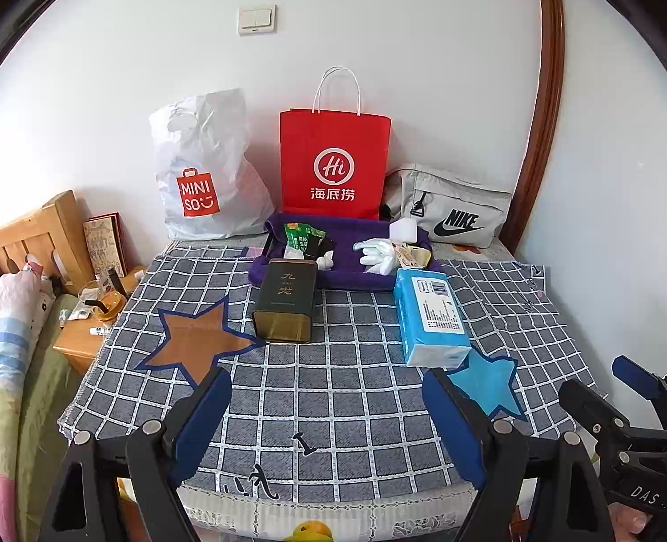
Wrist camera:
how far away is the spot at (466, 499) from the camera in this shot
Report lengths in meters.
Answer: ~0.204 m
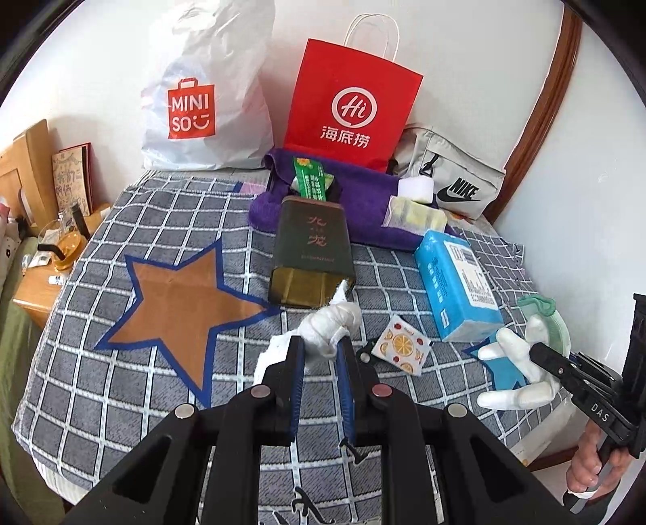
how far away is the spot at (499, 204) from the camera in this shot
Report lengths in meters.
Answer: ~0.674 m
